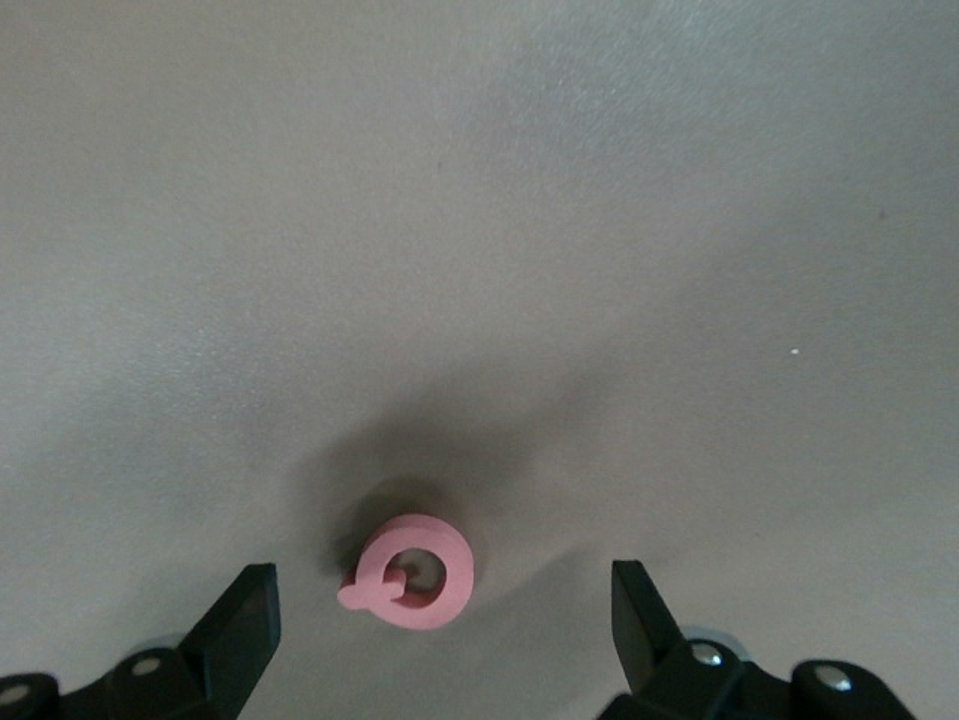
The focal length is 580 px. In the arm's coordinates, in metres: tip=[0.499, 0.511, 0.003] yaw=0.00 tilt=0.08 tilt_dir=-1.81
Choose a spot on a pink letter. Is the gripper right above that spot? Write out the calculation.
Pink letter: pixel (409, 570)
Spot straight below the gripper: (444, 573)
Gap right in the picture: about -0.010 m
Gap up in the picture: about 0.000 m
Picture right, in the arm's axes = (cos(yaw), sin(yaw)) = (cos(0.00), sin(0.00)) = (1.000, 0.000)
Picture up, in the arm's axes = (-sin(yaw), cos(yaw)) = (0.000, 1.000)
Move = gap right * picture right + gap up * picture up = -0.010 * (1.000, 0.000) + 0.000 * (0.000, 1.000) = (-0.010, 0.000) m
New position = tip + move = (0.499, 0.511) + (-0.010, 0.000) = (0.489, 0.511) m
Length of the move = sqrt((-0.010)^2 + 0.000^2) = 0.010 m
Lined up (within 0.02 m)? 0.010 < 0.02, so yes
